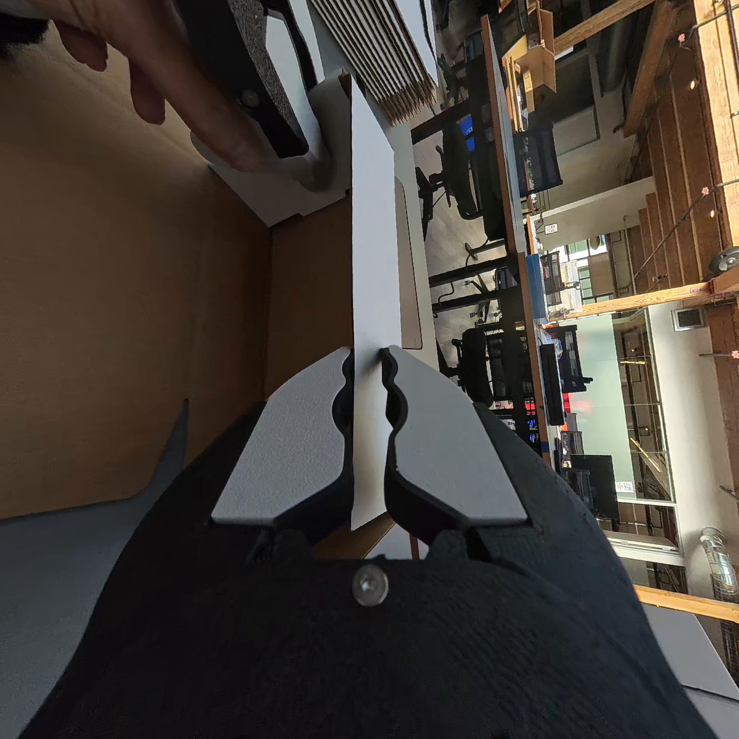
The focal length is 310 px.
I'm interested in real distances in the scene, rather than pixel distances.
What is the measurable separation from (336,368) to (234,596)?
72mm

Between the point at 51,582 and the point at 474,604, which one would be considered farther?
the point at 51,582

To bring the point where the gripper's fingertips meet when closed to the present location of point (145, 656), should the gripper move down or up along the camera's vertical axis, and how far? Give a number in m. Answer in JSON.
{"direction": "down", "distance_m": 0.047}

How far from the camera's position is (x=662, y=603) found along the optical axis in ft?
15.94

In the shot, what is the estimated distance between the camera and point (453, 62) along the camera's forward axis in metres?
4.48

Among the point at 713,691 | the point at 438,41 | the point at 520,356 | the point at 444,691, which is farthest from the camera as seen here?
the point at 438,41

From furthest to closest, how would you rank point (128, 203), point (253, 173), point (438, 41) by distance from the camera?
point (438, 41), point (253, 173), point (128, 203)

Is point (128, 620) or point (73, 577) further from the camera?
point (73, 577)

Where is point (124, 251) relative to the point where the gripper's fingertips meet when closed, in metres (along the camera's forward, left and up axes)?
(0.006, 0.119, 0.050)

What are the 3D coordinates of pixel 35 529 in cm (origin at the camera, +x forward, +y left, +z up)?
(11.6, 12.5, -6.0)

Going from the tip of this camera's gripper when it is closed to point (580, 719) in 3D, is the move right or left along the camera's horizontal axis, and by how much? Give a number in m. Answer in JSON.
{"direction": "right", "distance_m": 0.025}

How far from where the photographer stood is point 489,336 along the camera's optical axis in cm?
224.0

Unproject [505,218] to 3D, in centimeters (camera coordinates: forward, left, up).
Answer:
(152.6, -66.8, 74.5)

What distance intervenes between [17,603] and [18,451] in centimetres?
5.4

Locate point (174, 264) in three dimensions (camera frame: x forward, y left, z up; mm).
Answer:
(169, 107, 58)

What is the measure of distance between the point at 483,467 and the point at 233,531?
0.06 metres

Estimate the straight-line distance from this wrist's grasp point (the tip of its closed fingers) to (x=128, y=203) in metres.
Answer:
0.14

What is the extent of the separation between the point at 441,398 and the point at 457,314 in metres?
3.41

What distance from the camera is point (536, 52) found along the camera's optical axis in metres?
3.57

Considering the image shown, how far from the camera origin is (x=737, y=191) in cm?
446.2

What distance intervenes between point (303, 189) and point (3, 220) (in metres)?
0.13

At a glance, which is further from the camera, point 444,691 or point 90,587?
point 90,587

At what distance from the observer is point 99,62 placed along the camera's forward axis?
12.2cm

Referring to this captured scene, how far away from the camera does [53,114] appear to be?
5.25 inches

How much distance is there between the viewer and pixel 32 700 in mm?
111

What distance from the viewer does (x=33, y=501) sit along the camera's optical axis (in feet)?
0.38

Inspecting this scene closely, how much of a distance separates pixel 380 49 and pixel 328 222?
321mm
